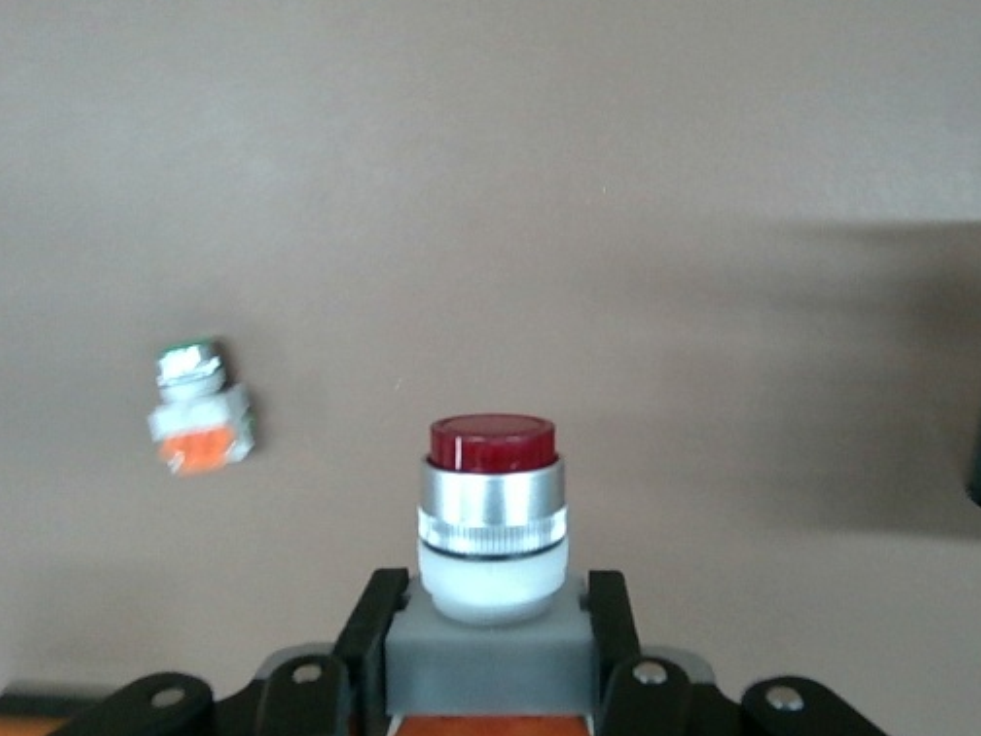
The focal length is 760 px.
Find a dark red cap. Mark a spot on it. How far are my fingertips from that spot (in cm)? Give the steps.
Where the fingertips would meet: pixel (496, 638), depth ≈ 16.4 cm
Dark red cap: pixel (487, 442), depth ≈ 13.9 cm
Ahead = object depth - fingertip depth = 13.9 - 16.4 = -2.5 cm
Right of the fingertips ≈ 0.0 cm
Down from the fingertips ≈ -4.6 cm
Distance = √(ahead² + right² + down²) = √((-2.5)² + 0.0² + (-4.6)²) = 5.2 cm
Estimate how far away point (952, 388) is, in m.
0.414
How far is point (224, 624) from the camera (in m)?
0.426
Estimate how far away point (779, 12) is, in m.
0.375
